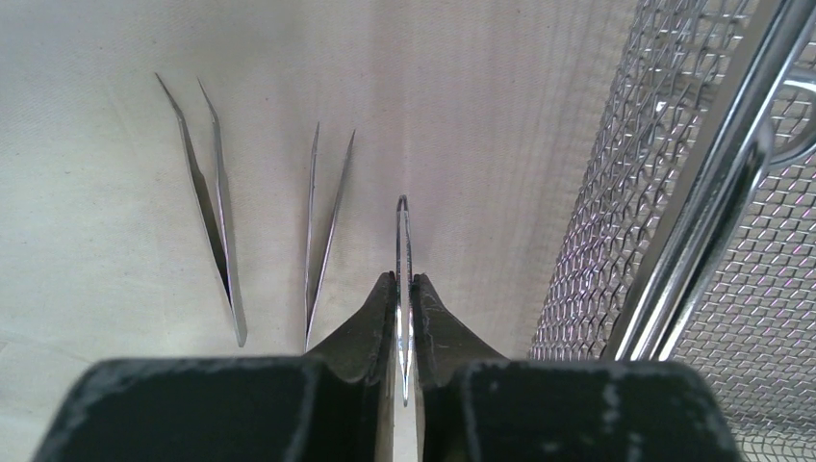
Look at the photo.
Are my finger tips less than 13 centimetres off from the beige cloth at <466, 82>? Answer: Yes.
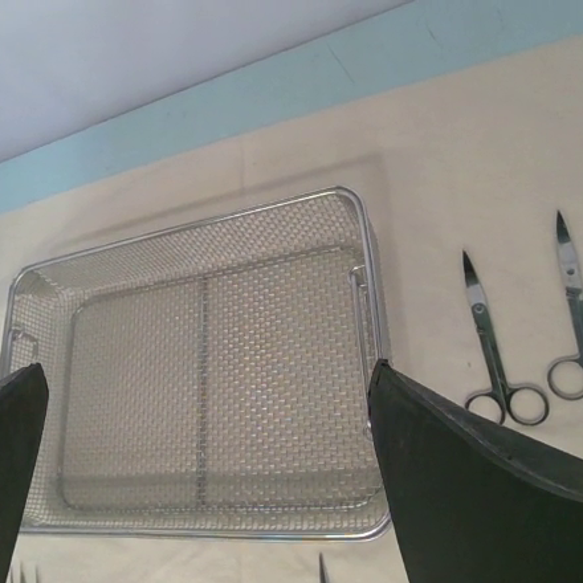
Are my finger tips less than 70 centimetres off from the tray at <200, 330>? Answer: Yes.
